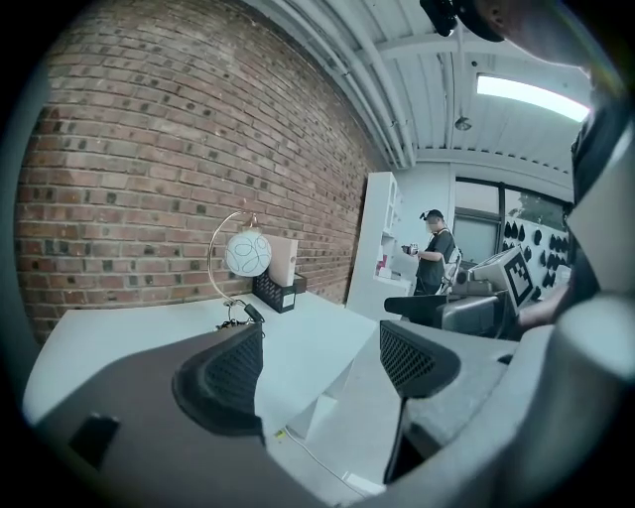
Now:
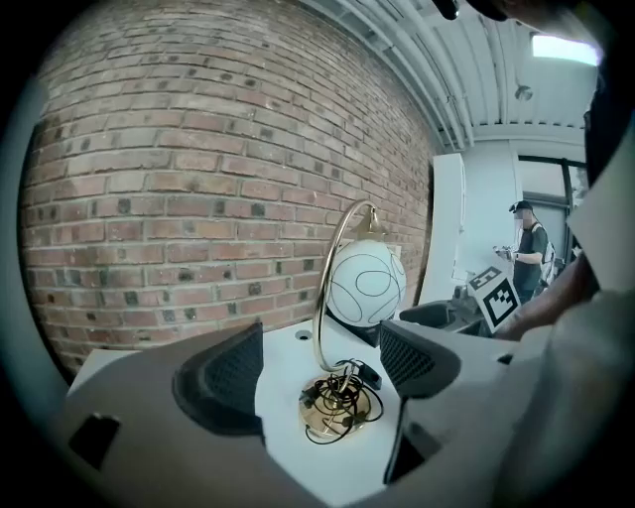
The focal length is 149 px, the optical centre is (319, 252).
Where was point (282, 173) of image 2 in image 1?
[221, 184]
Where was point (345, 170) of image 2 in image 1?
[273, 183]
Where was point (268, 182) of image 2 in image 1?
[210, 190]
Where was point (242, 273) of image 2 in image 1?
[187, 252]
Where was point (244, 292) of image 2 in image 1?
[187, 266]
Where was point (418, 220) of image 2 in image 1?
[345, 226]
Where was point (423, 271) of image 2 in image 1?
[351, 269]
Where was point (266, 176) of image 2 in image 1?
[209, 185]
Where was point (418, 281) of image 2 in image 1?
[347, 277]
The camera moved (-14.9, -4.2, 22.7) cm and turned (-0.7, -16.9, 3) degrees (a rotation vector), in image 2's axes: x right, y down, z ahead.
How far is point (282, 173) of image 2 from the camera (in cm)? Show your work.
Match in image 1: (221, 184)
Lens distortion: too large to triangulate
Estimated depth ≈ 41.7 cm
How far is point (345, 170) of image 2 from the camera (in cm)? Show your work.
Match in image 1: (273, 183)
Lens distortion: too large to triangulate
Estimated depth ≈ 55.7 cm
